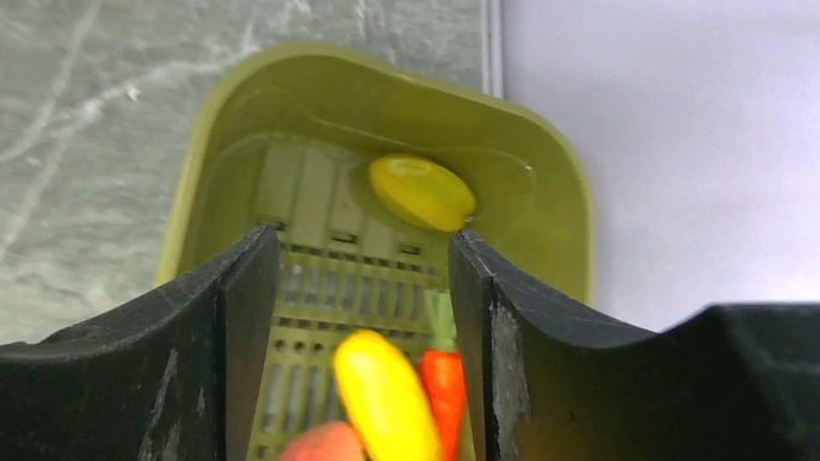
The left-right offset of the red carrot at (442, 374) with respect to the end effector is 53 mm to the right.
